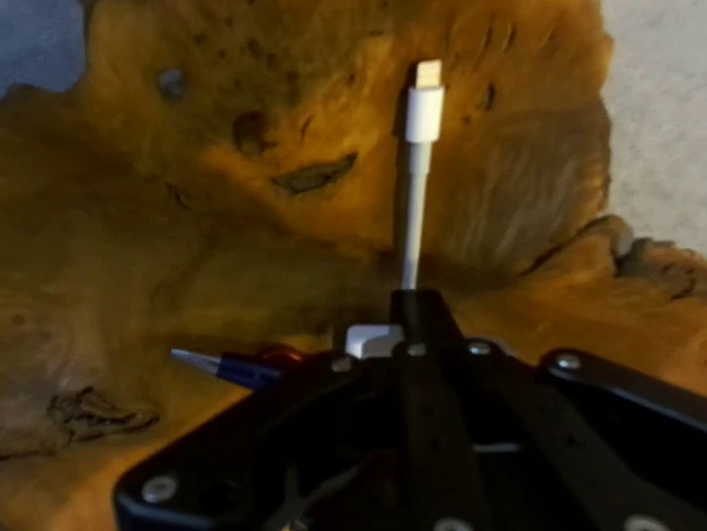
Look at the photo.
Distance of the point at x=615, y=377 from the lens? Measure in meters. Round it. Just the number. 0.12
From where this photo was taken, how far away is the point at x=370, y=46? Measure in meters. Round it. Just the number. 0.13
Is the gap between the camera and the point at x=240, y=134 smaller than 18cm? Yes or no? yes
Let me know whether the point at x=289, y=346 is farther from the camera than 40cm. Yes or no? no
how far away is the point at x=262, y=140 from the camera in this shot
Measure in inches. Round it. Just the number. 5
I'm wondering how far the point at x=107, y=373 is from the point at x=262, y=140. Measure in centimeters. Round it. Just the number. 9
